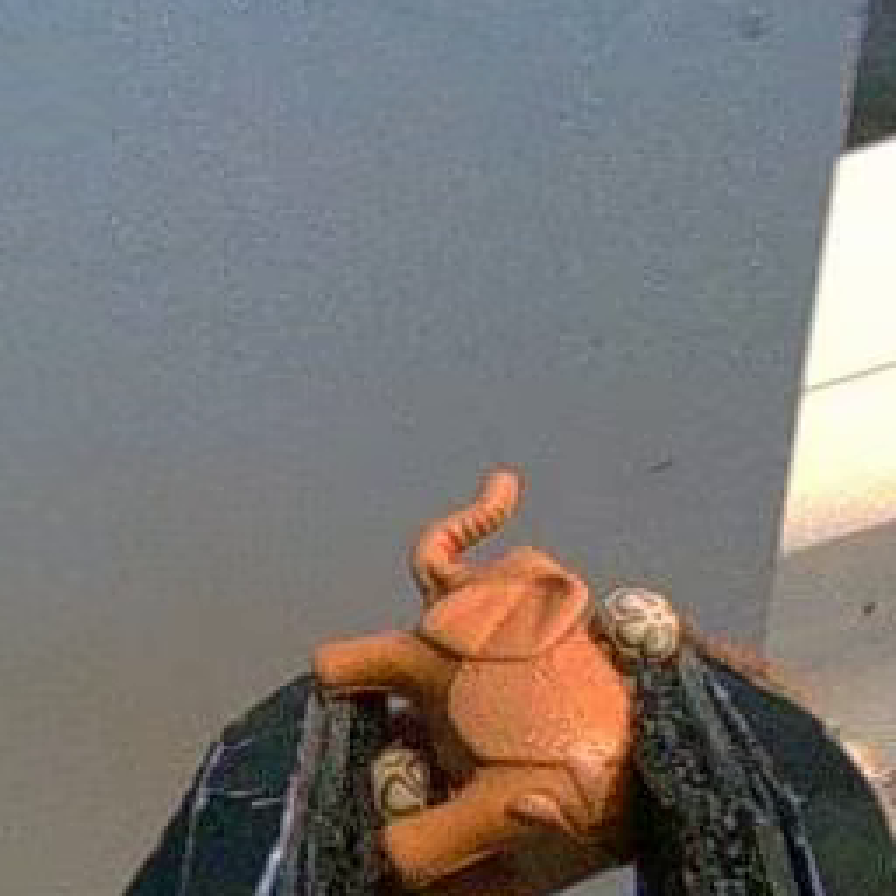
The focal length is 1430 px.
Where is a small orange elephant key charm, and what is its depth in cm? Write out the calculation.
Position in the image: (512, 806)
Edge pixels: (351, 638), (615, 863)
Span in pixels = sqrt((615 - 351)^2 + (863 - 638)^2) = 347 px
Actual span: about 2.6 cm
Depth = focal length * actual span / span in pixels = 1430 * 2.6 / 347 = 10.7 cm
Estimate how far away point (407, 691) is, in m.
0.11
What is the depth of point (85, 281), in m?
0.29
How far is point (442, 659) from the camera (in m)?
0.11
